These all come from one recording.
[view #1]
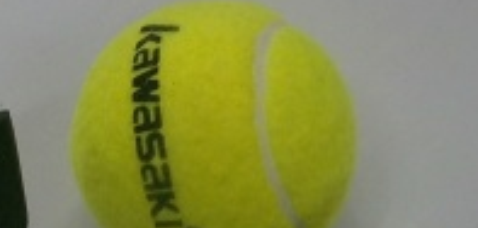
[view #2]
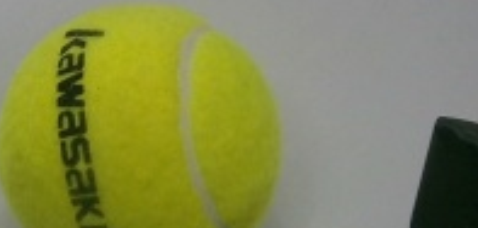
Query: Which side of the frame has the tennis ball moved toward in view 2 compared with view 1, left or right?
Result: left
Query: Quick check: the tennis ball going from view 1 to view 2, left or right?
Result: left
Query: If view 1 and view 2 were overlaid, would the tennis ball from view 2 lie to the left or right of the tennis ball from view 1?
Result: left
